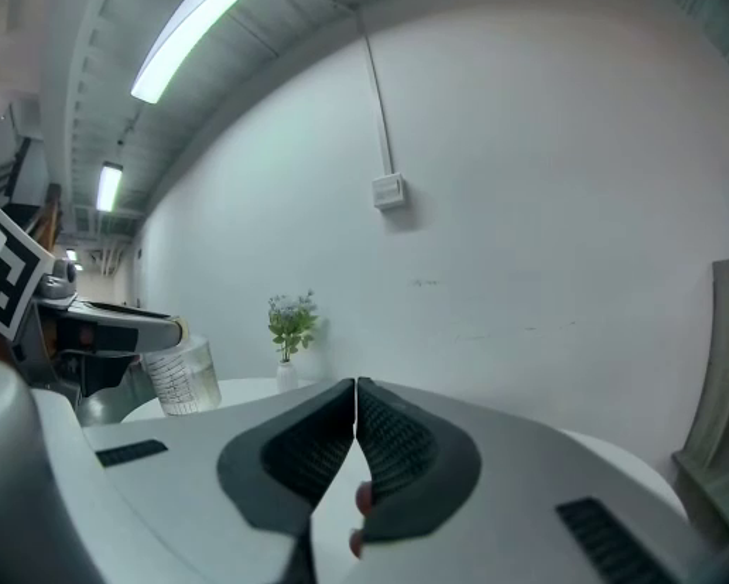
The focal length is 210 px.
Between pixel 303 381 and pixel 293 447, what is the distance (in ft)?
2.410

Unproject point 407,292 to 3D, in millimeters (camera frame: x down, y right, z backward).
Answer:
(1, 115, -564)

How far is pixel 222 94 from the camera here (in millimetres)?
988

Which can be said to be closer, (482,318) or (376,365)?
(482,318)

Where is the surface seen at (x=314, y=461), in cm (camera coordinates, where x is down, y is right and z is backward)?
(7.4, -2.1, -7.9)

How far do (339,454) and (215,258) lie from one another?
48.87 inches

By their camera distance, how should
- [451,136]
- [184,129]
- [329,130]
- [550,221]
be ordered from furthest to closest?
[184,129] → [329,130] → [451,136] → [550,221]

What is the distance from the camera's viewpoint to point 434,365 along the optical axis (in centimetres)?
53.8

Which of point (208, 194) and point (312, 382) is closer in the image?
point (312, 382)

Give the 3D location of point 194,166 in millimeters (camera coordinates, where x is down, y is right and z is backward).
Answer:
(-951, -1325, -1213)

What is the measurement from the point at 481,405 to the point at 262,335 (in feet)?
2.674

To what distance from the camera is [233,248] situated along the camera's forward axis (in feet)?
3.018

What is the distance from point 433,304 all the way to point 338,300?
0.286 m

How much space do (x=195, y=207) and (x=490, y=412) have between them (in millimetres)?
1844

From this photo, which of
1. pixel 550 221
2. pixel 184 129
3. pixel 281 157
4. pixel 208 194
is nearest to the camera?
pixel 550 221

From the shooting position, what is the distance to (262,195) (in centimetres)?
81.9

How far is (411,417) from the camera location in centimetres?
7.7

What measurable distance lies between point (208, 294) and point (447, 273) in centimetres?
123.1

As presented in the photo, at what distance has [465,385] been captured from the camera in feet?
1.648

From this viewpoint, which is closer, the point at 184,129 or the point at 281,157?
the point at 281,157

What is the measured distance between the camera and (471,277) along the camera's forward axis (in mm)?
489

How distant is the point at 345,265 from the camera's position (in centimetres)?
64.4

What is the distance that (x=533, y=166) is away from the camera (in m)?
0.394
